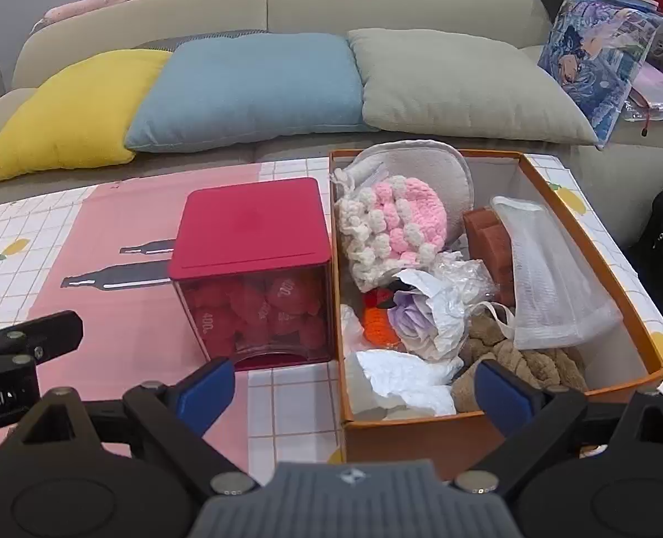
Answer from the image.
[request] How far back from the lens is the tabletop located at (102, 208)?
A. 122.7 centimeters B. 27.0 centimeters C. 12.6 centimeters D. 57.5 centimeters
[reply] D
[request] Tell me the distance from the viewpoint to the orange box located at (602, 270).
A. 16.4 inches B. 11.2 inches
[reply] B
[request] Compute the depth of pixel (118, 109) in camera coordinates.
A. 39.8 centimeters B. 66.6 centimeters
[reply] B
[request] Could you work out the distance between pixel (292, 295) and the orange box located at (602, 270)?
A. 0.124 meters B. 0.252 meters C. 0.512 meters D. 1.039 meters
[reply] B
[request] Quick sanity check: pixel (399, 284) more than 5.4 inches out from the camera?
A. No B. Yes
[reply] B
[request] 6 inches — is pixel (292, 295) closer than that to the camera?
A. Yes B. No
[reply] B
